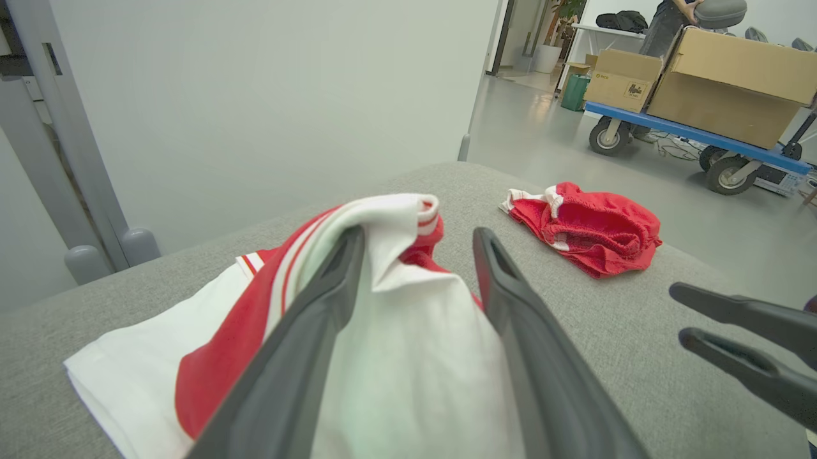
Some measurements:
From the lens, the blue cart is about 70.8 in away.
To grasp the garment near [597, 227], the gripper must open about 3.2 in.
